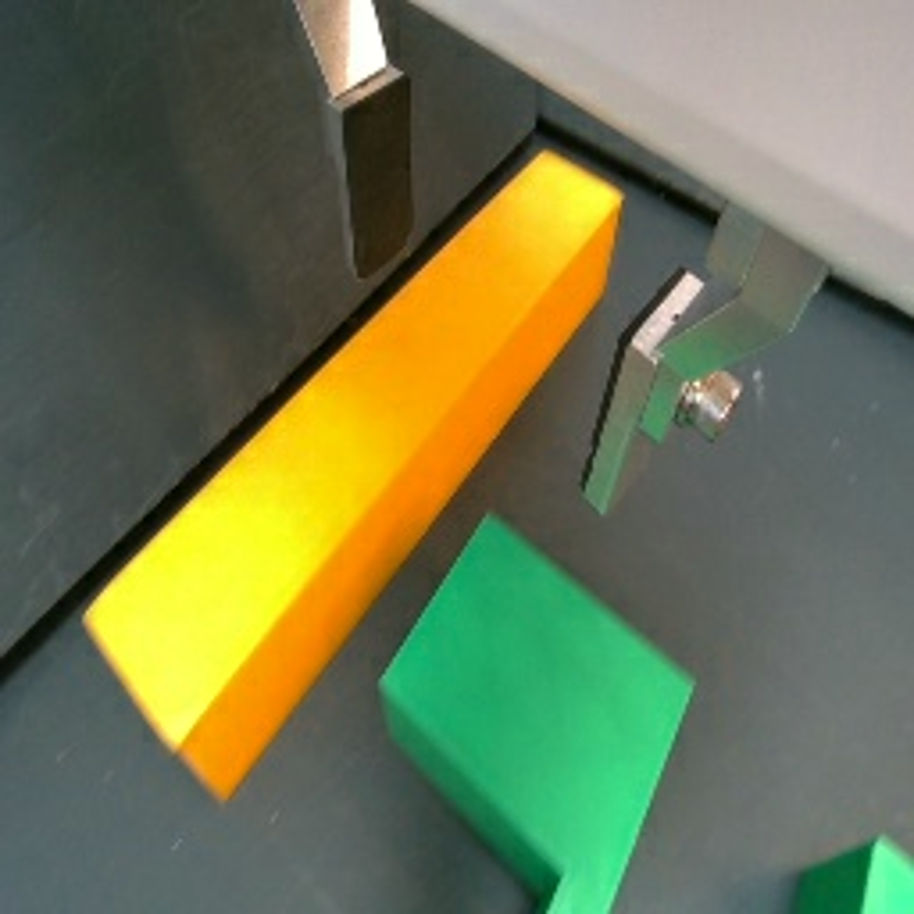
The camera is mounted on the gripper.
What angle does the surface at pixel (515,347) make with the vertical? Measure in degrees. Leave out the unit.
0
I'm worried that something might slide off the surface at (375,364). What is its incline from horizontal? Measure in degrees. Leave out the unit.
2
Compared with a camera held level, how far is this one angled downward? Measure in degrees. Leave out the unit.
52
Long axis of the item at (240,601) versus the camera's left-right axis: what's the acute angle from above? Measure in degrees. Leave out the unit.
51
